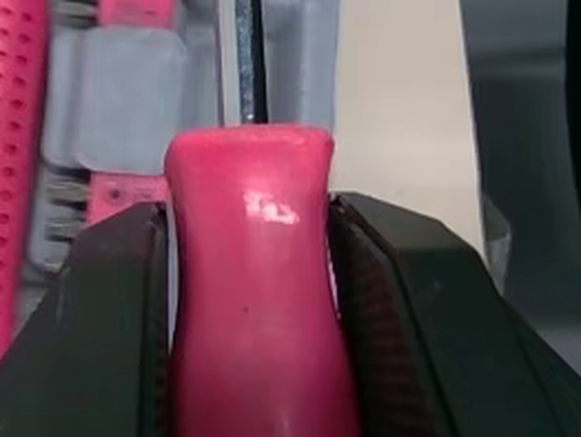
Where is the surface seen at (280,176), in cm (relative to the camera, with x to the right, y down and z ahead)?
(-0.1, -0.4, 8.9)

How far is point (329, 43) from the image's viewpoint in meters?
0.19

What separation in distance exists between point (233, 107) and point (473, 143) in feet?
0.39

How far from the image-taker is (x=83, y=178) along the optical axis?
17.4 centimetres

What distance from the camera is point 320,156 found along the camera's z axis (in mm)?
92

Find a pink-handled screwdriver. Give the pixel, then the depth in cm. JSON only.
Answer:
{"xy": [247, 375], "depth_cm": 8.1}

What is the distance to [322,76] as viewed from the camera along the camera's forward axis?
0.18 metres

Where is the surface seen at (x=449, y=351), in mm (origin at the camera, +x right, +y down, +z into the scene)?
(12, 10, 69)

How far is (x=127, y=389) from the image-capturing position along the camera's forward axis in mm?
65

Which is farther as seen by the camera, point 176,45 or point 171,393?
point 176,45

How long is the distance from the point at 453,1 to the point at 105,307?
16.5 cm

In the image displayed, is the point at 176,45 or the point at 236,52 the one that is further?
the point at 176,45

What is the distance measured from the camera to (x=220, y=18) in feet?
0.34

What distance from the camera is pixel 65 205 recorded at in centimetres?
17.3

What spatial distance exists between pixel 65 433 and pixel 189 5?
0.451 feet

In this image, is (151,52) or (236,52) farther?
(151,52)

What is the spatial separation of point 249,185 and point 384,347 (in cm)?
2.2

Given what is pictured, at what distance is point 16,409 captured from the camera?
64 millimetres
